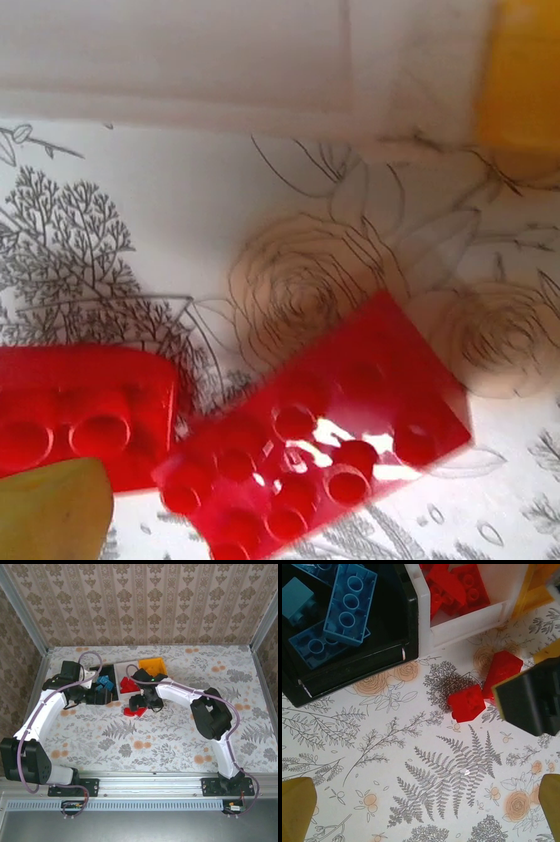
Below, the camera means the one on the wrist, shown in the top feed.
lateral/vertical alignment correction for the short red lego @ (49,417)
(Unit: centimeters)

6 to the left / 0 up

